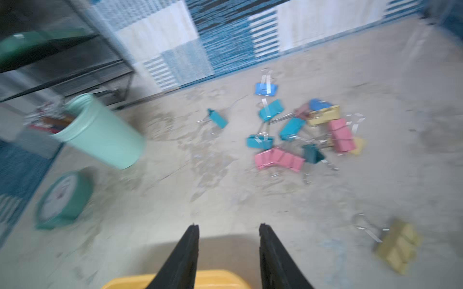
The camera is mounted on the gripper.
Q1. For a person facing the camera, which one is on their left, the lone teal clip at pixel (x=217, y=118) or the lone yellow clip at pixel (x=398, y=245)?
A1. the lone yellow clip

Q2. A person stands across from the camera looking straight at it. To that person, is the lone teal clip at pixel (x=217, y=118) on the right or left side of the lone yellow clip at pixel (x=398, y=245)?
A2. right

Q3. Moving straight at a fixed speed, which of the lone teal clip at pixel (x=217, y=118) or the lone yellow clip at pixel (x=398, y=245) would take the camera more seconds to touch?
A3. the lone teal clip

